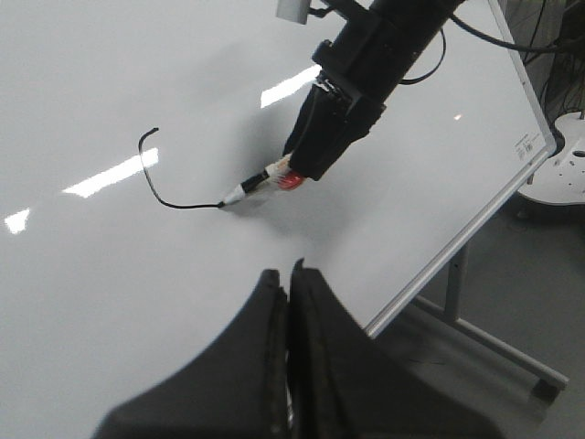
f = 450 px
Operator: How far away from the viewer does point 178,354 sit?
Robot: Looks like 0.387 m.
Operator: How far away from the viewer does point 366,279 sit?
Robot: Looks like 0.507 m.
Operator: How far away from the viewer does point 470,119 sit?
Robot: Looks like 0.640 m.
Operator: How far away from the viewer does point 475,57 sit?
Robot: Looks like 0.665 m.
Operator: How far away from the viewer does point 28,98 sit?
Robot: Looks like 0.350 m.
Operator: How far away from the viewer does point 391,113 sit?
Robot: Looks like 0.555 m.
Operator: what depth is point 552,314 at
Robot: Point 552,314 sits about 1.446 m away.
